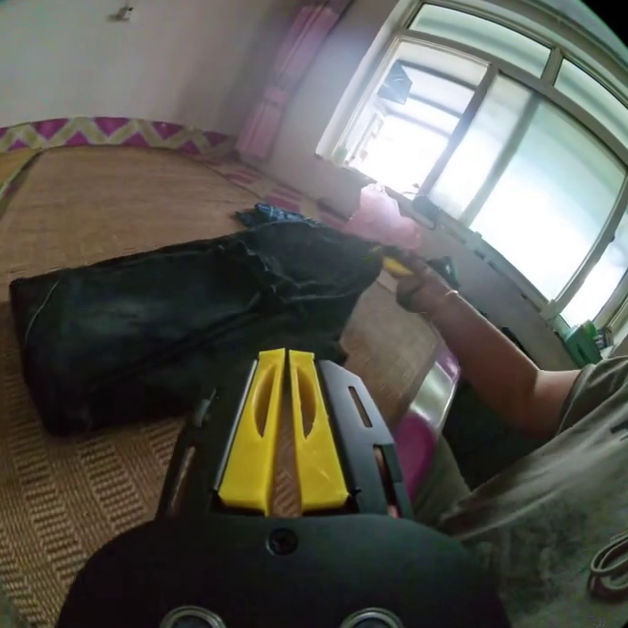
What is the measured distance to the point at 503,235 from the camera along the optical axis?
1.24 metres

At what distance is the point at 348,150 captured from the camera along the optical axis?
5.330 ft

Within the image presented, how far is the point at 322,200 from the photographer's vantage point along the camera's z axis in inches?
67.95

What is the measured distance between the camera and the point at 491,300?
123.7cm

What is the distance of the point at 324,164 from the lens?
166.0cm

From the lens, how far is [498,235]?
126.2cm

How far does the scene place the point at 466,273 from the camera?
51.62 inches

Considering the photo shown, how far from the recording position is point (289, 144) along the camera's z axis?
172.0 cm

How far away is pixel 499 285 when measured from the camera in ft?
3.96
